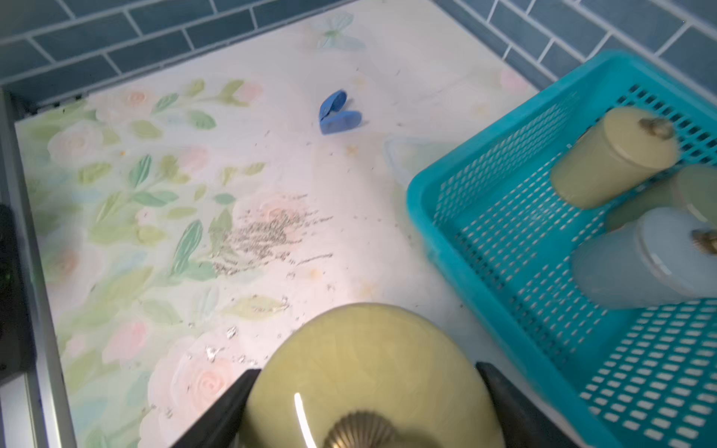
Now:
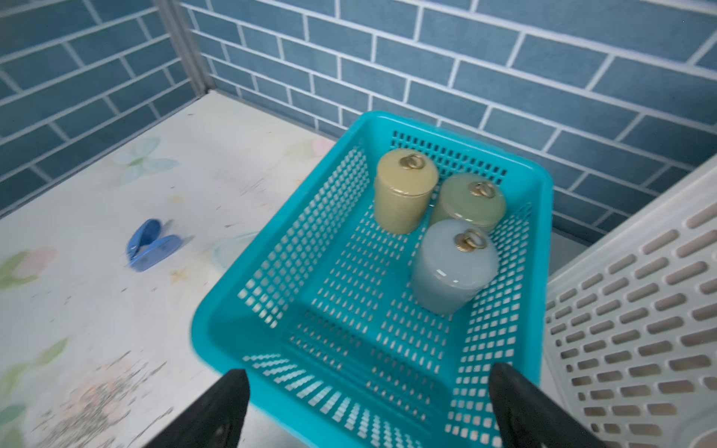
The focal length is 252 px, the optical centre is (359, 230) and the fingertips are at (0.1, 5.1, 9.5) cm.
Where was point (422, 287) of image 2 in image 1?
[591, 267]
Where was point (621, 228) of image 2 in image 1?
out of view
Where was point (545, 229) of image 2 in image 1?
out of view
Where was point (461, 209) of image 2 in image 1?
[701, 204]
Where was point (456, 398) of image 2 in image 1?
[599, 384]
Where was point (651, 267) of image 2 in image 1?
out of view
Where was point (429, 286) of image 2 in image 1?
[605, 269]
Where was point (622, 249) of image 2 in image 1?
out of view
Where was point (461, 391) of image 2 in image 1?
[606, 382]
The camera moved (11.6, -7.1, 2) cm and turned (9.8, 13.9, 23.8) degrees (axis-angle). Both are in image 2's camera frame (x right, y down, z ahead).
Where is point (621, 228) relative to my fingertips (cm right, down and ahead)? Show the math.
Same point in image 1: out of view, so can't triangulate
Depth by eye ≈ 21.6 cm
Right of the camera = (x - centre x) · depth / focal length = (621 - 359) · 21.6 / 252 = 22.5 cm
Down from the camera = (y - centre y) · depth / focal length = (228 - 230) · 21.6 / 252 = -0.2 cm
Offset = (right, down, depth) - fingertips = (22.5, -0.2, 21.6) - (0.1, 5.1, 9.5) = (22.4, -5.3, 12.1) cm
Is that point where the fingertips would close? no
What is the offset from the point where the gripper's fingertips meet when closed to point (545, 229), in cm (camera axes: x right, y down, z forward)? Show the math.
Same point in image 1: out of view, so can't triangulate
Depth by eye ≈ 26.5 cm
Right of the camera = (x - centre x) · depth / focal length = (545 - 359) · 26.5 / 252 = 19.6 cm
Down from the camera = (y - centre y) · depth / focal length = (229 - 230) · 26.5 / 252 = -0.1 cm
Offset = (right, down, depth) - fingertips = (19.6, -0.1, 26.5) - (0.1, 5.1, 9.5) = (19.5, -5.2, 17.0) cm
Is that point where the fingertips would close? no
